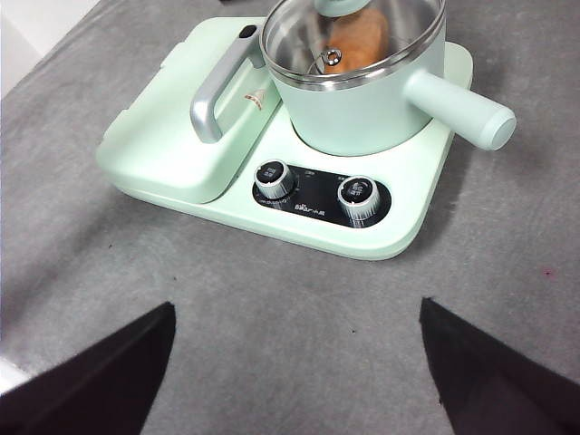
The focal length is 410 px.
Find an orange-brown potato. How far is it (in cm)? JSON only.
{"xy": [359, 33], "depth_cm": 34.4}
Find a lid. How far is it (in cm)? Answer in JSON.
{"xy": [321, 44], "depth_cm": 35.7}
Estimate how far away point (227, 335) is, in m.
0.379
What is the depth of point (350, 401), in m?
0.320
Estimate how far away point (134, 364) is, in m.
0.097
